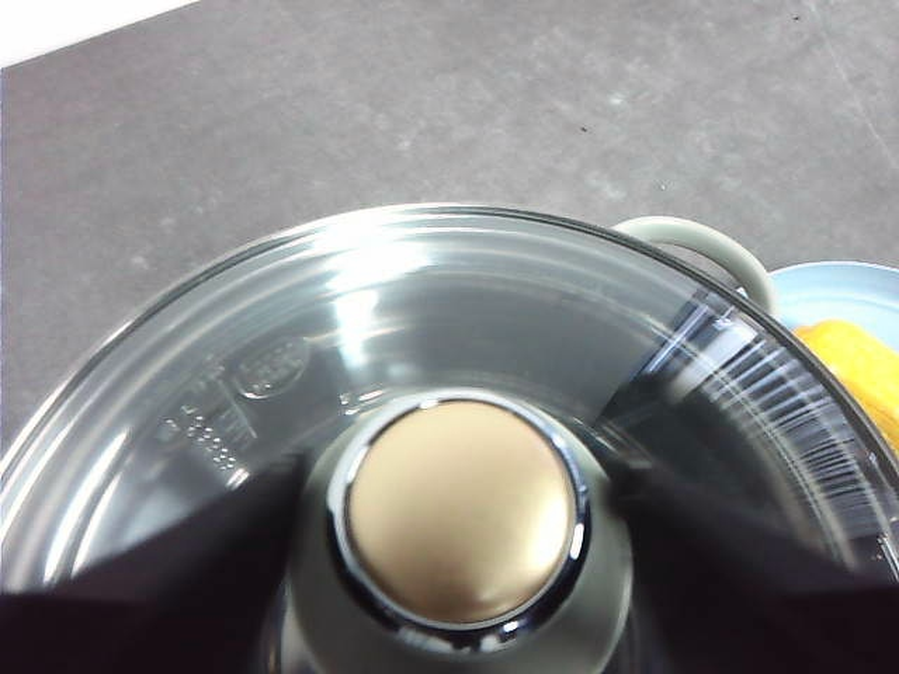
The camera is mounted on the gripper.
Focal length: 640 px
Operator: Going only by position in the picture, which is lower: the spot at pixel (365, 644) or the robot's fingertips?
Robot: the spot at pixel (365, 644)
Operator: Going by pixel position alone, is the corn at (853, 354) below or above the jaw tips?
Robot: above
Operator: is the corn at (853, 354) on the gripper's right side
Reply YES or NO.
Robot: YES
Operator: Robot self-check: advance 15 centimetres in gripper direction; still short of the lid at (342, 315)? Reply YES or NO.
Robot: NO
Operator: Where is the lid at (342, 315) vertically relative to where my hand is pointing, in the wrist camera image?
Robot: up: 0.6 centimetres
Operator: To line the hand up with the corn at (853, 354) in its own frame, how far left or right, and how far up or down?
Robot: right: 18.8 centimetres / down: 4.3 centimetres
